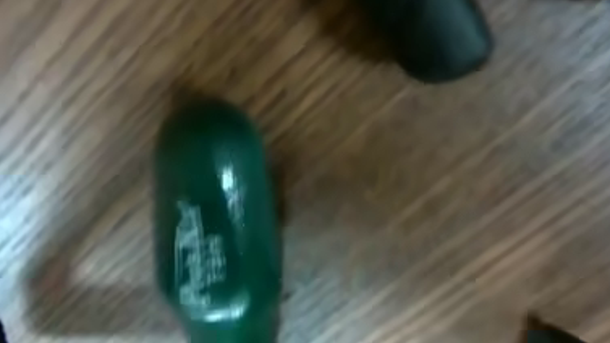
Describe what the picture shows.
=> A blurry close-up of a glossy dark green rounded object with pale printing, lying on a brown wood-grain surface with a dark rounded object near the top and other dark shapes at the edges.
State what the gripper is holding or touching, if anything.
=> nothing that can be seen
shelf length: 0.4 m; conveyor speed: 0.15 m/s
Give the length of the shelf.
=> 0.4 m
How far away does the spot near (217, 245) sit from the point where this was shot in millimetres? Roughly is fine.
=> 73mm
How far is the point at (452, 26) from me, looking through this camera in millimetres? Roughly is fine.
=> 66mm
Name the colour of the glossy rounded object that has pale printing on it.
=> dark green
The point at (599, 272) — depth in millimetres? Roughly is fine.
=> 96mm
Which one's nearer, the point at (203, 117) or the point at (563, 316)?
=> the point at (203, 117)
